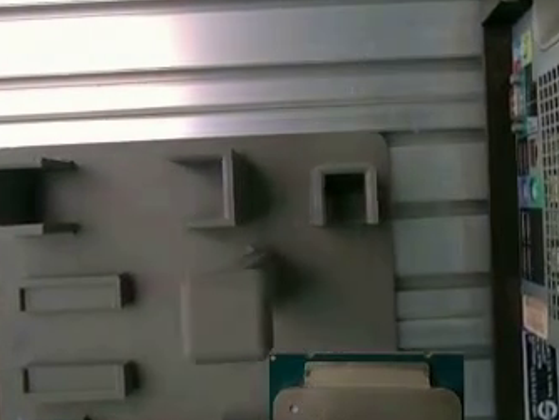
(1) camera to point (188,419) distance pls
[centimetres]
Solution: approx. 36.6 cm
(2) Is point (430,303) nearer than 50 cm to the camera or not? Return a boolean.
Solution: true
(3) Check whether the distance from the camera to point (333,265) is below 74 cm. Return a boolean.
Solution: true
(4) Could you estimate how far point (469,122) is from the camera in centimetres?
Solution: approx. 35.9 cm
(5) If I'm looking through this camera, how far away is point (119,47) in centimetres?
Solution: approx. 37.3 cm
(6) Guess how far point (248,114) is from the lens. [centimetres]
Solution: approx. 36.9 cm
(7) please estimate depth for point (425,102)
[centimetres]
Solution: approx. 36.1 cm
(8) How far does point (248,114) sit from point (333,265) in centimetres?
Solution: approx. 9.5 cm
